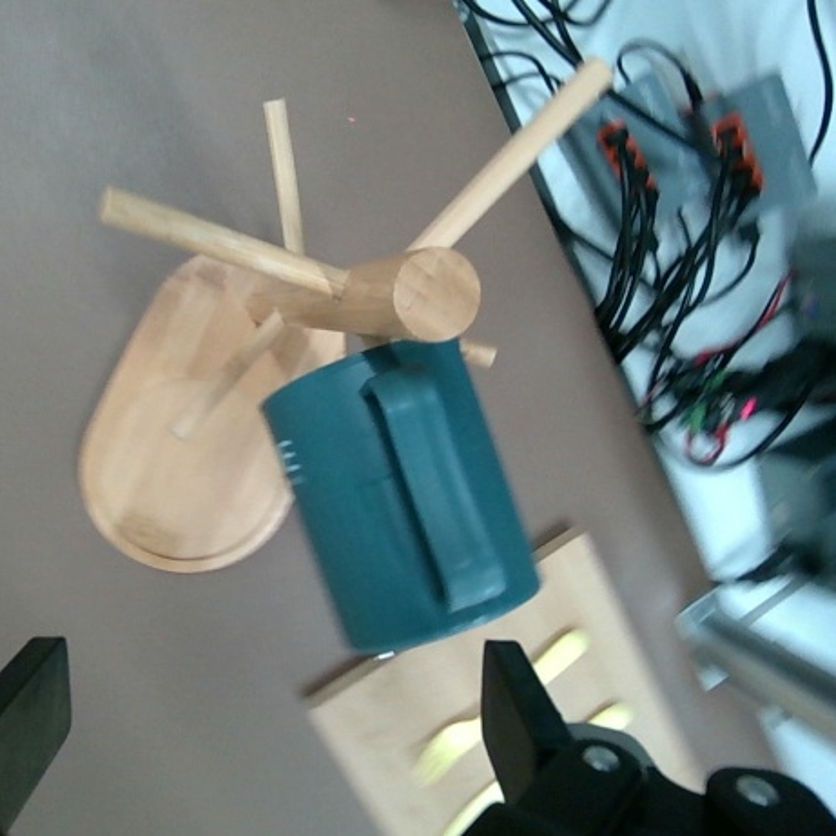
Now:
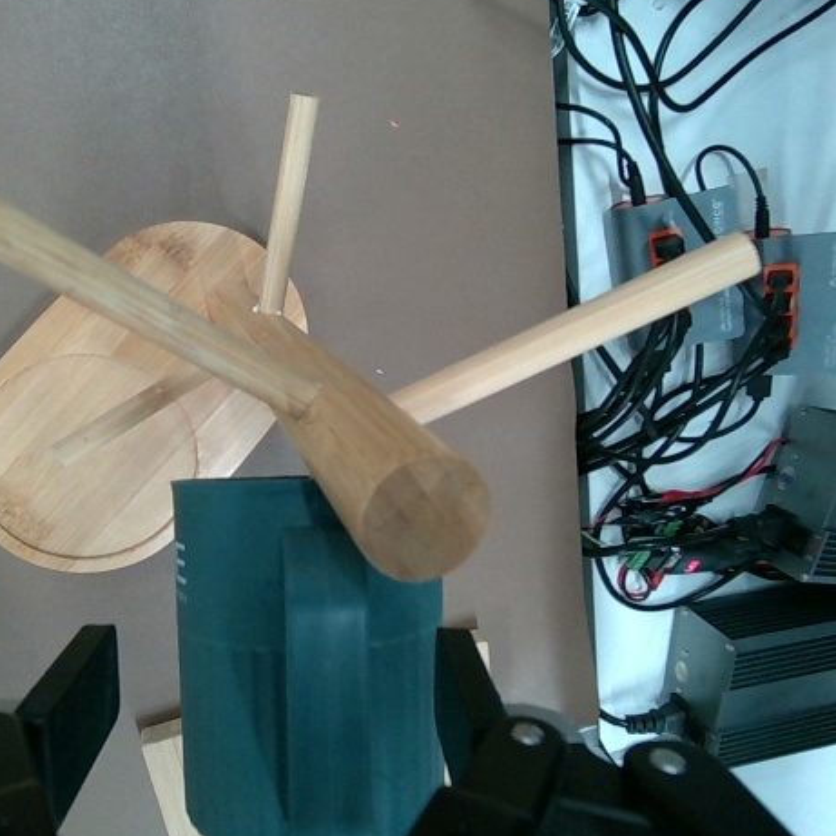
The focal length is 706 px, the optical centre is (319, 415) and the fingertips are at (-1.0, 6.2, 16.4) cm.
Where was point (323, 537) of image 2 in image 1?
[393, 372]
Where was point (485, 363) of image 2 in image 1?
[453, 210]
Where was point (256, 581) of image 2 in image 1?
[356, 432]
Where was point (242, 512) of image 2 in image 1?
[324, 386]
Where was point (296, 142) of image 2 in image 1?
[278, 135]
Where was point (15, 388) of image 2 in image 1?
[117, 428]
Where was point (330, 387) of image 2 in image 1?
[355, 267]
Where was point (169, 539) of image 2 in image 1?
[280, 513]
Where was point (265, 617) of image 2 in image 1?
[374, 454]
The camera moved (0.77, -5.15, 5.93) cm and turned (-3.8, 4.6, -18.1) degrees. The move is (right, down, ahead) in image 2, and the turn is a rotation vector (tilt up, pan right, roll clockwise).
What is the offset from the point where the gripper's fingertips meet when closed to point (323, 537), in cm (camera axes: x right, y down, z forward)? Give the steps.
Same point in image 1: (393, 372)
Lens distortion: small
With the camera's turn undone = (393, 372) rotated by (3.8, -4.6, 18.1) degrees = (354, 342)
Disparity in y = 342 - 537 = -195 px
Pixels from centre = 342 - 415 = -73 px
Depth = (focal length · move down - pixels from centre · move ahead) / disparity = (706 · (-5.15) - (-73) · 5.93) / (-195) = (-3635.9 - (-432.89)) / (-195) = -3203.01 / (-195) = 16.4 cm
Right of the camera = (x - centre x) · depth / focal length = (323 - 319) · 16.4 / 706 = 0.1 cm
Down from the camera = (y - centre y) · depth / focal length = (537 - 415) · 16.4 / 706 = 2.8 cm
Offset = (right, down, depth) - fingertips = (0.1, 2.8, 16.4) - (-1.0, 6.2, 16.4) = (1.1, -3.4, 0.0) cm
Between the fingers? no
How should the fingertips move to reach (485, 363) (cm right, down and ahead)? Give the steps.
Same point in image 1: (453, 210)
Lens distortion: small
With the camera's turn undone = (453, 210) rotated by (3.8, -4.6, 18.1) degrees = (462, 206)
Disparity in y = 206 - 363 = -157 px
Pixels from centre = 206 - 415 = -209 px
Depth = (focal length · move down - pixels from centre · move ahead) / disparity = (706 · (-5.15) - (-209) · 5.93) / (-157) = (-3635.9 - (-1239.37)) / (-157) = -2396.53 / (-157) = 15.3 cm
Right of the camera = (x - centre x) · depth / focal length = (485 - 319) · 15.3 / 706 = 3.6 cm
Down from the camera = (y - centre y) · depth / focal length = (363 - 415) · 15.3 / 706 = -1.1 cm
Offset = (right, down, depth) - fingertips = (3.6, -1.1, 15.3) - (-1.0, 6.2, 16.4) = (4.6, -7.3, -1.1) cm
Between the fingers? no
